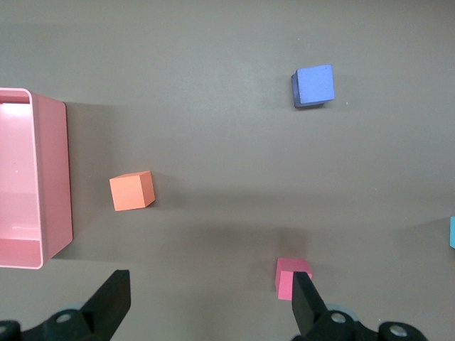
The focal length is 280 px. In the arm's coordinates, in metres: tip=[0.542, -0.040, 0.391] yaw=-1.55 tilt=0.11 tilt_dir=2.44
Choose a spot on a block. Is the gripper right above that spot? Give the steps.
Block: at (131, 190)
Going straight down, the gripper lands at: (238, 171)
Gap right in the picture ≈ -0.197 m
Gap up in the picture ≈ -0.023 m
Picture right, in the arm's axes = (cos(yaw), sin(yaw)) = (cos(-1.55), sin(-1.55)) = (0.021, -1.000)
Picture up, in the arm's axes = (-sin(yaw), cos(yaw)) = (1.000, 0.021)
Move = gap right · picture right + gap up · picture up = -0.197 · (0.021, -1.000) + (-0.023) · (1.000, 0.021) = (-0.027, 0.197) m
Goal = tip + move = (0.542, -0.040) + (-0.027, 0.197) = (0.515, 0.157) m
Distance to move = √((-0.027)² + 0.197²) = 0.199 m
Lined up (within 0.02 m)? 0.199 ≥ 0.02, so no
